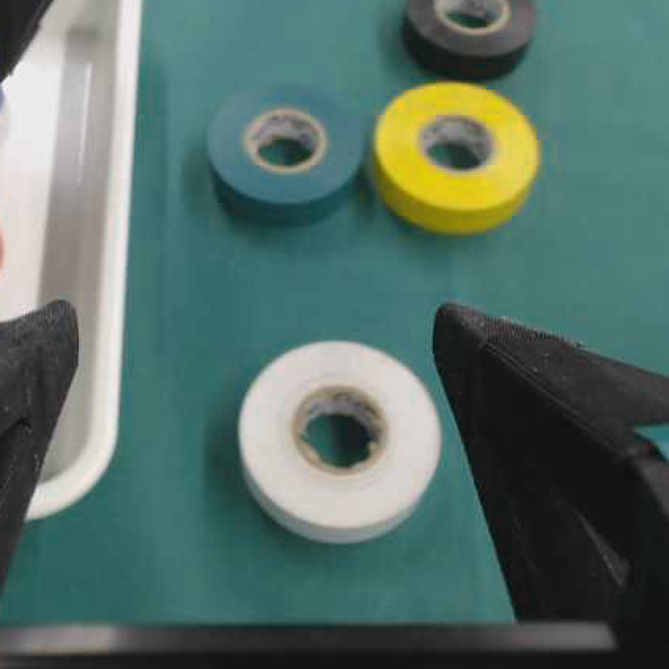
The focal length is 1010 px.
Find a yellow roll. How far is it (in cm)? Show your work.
Pixel: (443, 197)
Endpoints: (377, 158), (539, 158)
Span in the image = 539 − 377 = 162 px
Actual span ≈ 7.4 cm
Depth = focal length × actual span / span in the image = 1010 × 7.4 / 162 = 46.1 cm
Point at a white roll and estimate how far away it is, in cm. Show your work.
Pixel: (325, 502)
Endpoints: (340, 342), (340, 542)
Span in the image = 542 − 342 = 200 px
Actual span ≈ 8.0 cm
Depth = focal length × actual span / span in the image = 1010 × 8.0 / 200 = 40.4 cm
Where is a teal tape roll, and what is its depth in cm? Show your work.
Pixel: (268, 189)
Endpoints: (210, 155), (362, 155)
Span in the image = 362 − 210 = 152 px
Actual span ≈ 6.9 cm
Depth = focal length × actual span / span in the image = 1010 × 6.9 / 152 = 45.8 cm
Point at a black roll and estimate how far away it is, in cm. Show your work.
Pixel: (482, 43)
Endpoints: (407, 8), (532, 36)
Span in the image = √((532 − 407)² + (36 − 8)²) = 128 px
Actual span ≈ 6.4 cm
Depth = focal length × actual span / span in the image = 1010 × 6.4 / 128 = 50.5 cm
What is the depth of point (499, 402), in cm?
13.7
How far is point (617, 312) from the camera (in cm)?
44.2
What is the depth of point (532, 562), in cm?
13.0
